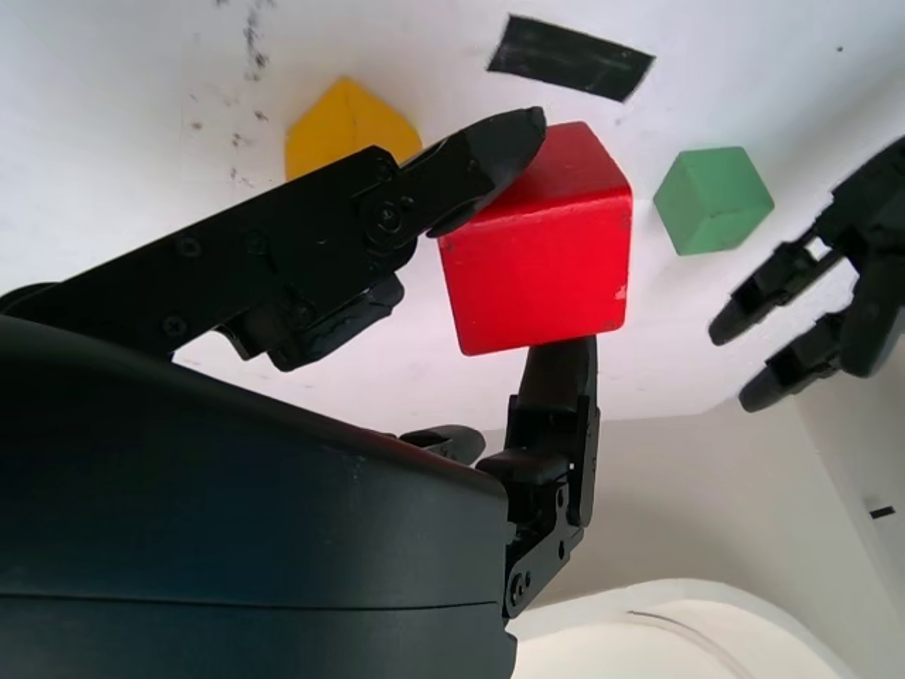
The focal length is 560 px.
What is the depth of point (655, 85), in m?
0.291
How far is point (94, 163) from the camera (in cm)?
27.2
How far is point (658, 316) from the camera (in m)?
0.577
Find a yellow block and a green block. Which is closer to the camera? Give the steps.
Yellow block: pixel (349, 120), depth ≈ 23.6 cm
Green block: pixel (711, 198), depth ≈ 33.1 cm
Comparison: 23.6 < 33.1
Answer: yellow block
